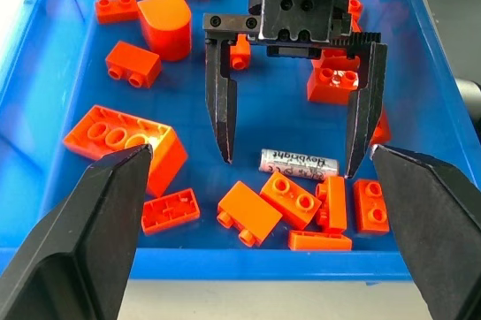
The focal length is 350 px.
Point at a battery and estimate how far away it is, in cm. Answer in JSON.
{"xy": [289, 163], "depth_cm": 19.4}
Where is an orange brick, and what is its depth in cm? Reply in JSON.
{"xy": [297, 204], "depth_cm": 17.4}
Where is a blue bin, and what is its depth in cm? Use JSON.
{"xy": [14, 171], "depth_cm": 15.5}
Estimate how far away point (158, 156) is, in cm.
17.3
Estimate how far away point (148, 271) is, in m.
0.122
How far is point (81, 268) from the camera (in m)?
0.060
